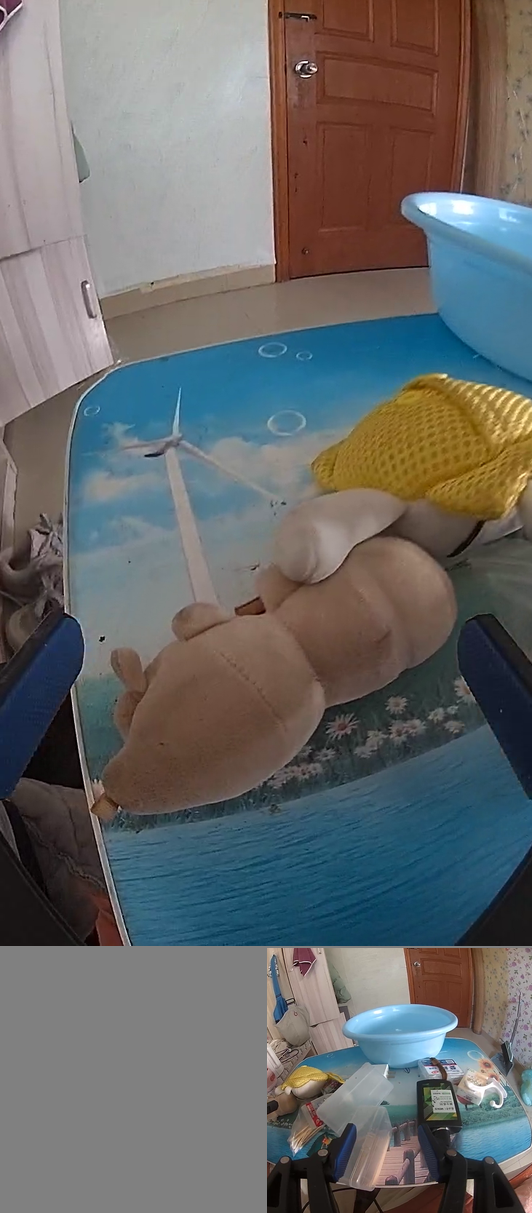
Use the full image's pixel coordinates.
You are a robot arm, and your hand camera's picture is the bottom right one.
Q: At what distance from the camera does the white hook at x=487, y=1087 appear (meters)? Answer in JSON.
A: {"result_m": 0.198}
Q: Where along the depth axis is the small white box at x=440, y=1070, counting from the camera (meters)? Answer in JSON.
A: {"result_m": 0.225}
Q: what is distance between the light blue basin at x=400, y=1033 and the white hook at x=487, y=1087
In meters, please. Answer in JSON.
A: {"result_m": 0.167}
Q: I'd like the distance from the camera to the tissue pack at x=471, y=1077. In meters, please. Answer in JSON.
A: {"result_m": 0.218}
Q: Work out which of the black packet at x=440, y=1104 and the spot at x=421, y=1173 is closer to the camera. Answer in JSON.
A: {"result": "spot at x=421, y=1173"}
